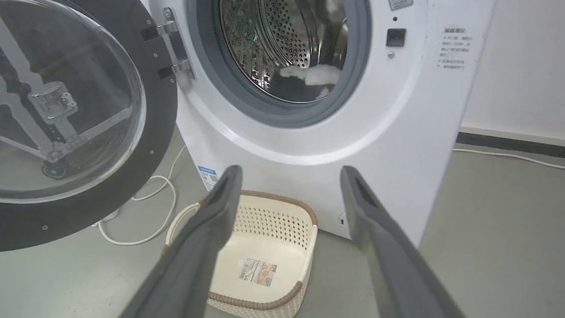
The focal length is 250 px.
1. distance from camera to the point at (x=339, y=290)?
Approx. 542 mm
2. By how much does the camera's distance to the point at (x=65, y=239) exceed its distance to the point at (x=72, y=221)?
Approx. 361 mm
3. Which is farther from the spot the photo was taken from, the point at (x=442, y=253) or the point at (x=355, y=67)?
The point at (x=442, y=253)
4. What's the distance between the point at (x=339, y=290) and the point at (x=355, y=67)?
Approx. 462 mm
5. I'm trying to figure out how much farther back the point at (x=363, y=106) is than the point at (x=165, y=280). Any idea?
Approx. 337 mm
6. How far is the point at (x=165, y=280) away from the point at (x=65, y=239)?
Approx. 1008 mm
